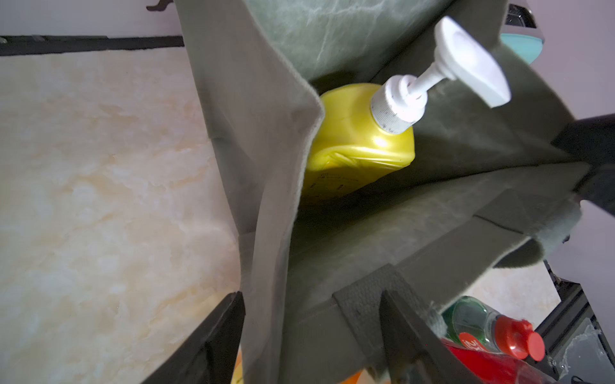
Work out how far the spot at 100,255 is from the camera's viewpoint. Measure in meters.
Approximately 0.263 m.
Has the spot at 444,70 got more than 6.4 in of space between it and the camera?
no
